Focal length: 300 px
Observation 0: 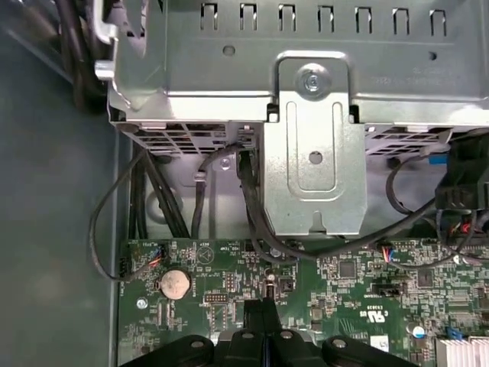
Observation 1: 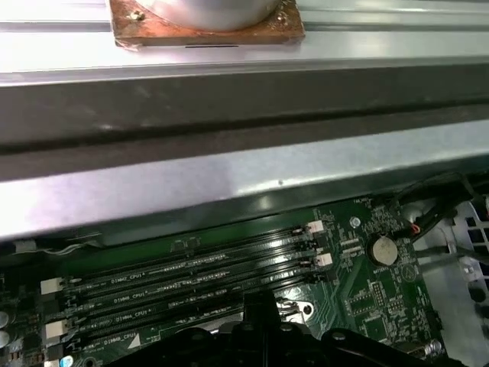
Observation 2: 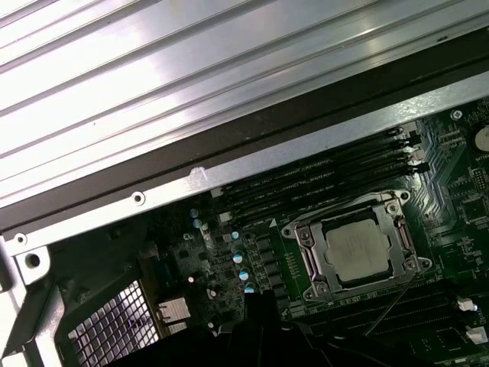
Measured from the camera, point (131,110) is 27.9 cm away.
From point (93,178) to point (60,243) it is 4.1 cm.
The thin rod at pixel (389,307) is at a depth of 23.9 cm.
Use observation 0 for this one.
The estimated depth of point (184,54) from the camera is 14.3 cm.
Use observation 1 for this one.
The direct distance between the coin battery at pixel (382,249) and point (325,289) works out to 5.1 cm.
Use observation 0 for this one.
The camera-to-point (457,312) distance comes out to 21.9 cm.
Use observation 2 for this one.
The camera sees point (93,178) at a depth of 10.6 cm.
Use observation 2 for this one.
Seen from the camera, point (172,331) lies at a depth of 23.9 cm.
